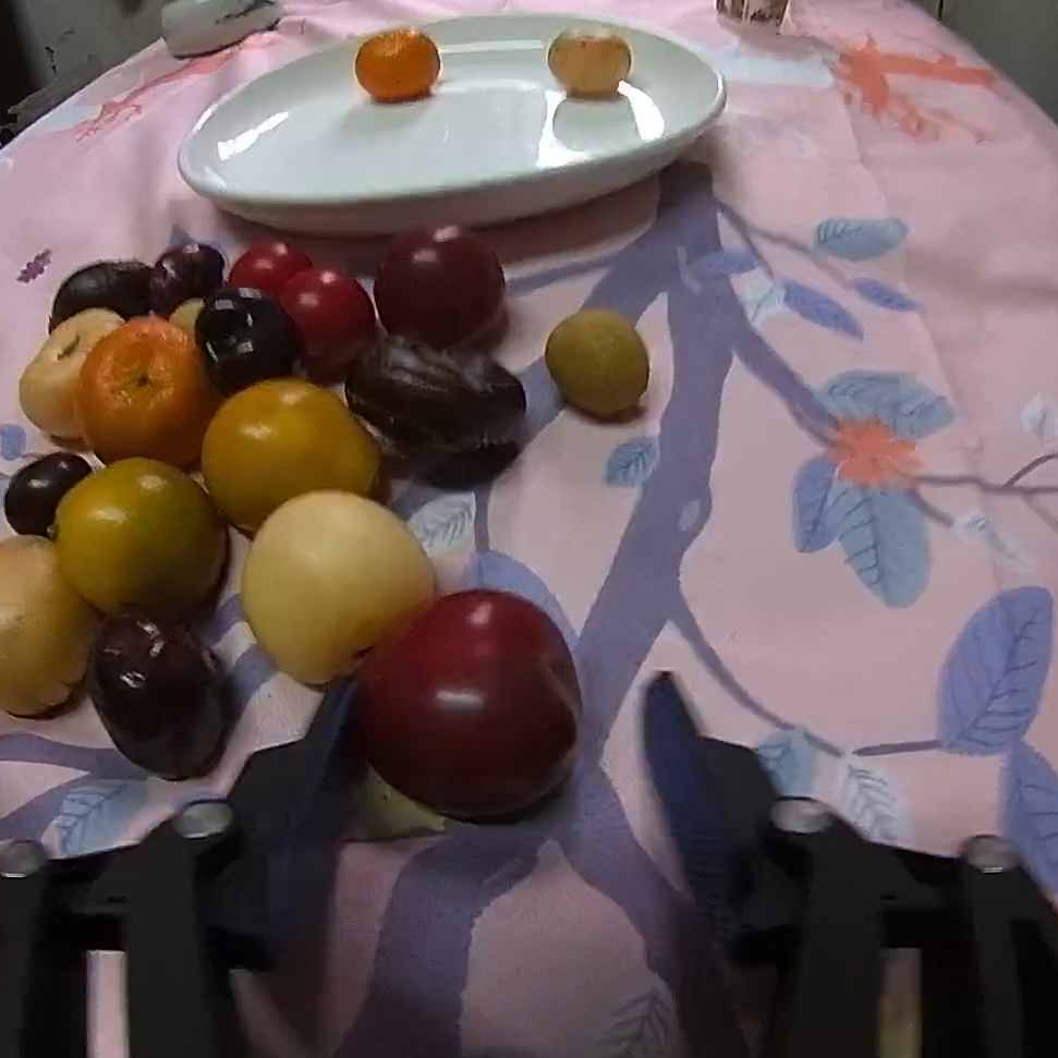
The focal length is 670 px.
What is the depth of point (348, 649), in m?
0.122
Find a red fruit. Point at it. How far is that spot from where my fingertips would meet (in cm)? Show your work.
Where the fingertips would meet: pixel (512, 705), depth ≈ 12.9 cm
Red fruit: pixel (469, 701), depth ≈ 10.2 cm
Forward = object depth − fingertip depth = 10.2 − 12.9 = -2.7 cm
Right of the fingertips ≈ -0.7 cm
Down from the fingertips ≈ -0.8 cm
Total distance = √(forward² + right² + down²) = √((-2.7)² + (-0.7)² + (-0.8)²) = 2.9 cm
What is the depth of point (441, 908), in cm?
9.2
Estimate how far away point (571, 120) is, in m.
0.276
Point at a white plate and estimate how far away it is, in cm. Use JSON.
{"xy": [299, 149], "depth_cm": 28.6}
